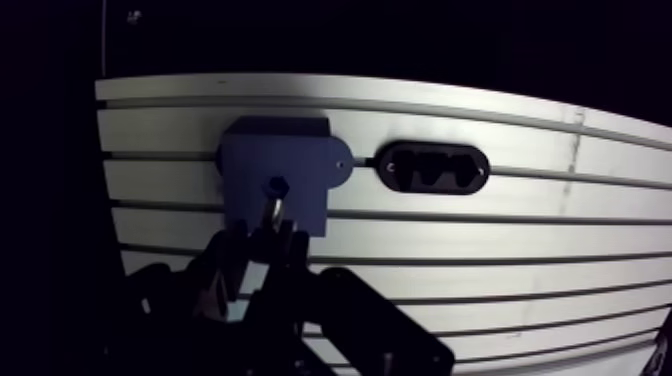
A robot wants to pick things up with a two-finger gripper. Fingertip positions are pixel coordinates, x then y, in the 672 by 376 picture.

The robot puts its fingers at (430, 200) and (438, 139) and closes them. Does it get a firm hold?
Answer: Yes

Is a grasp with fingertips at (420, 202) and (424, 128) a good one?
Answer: Yes

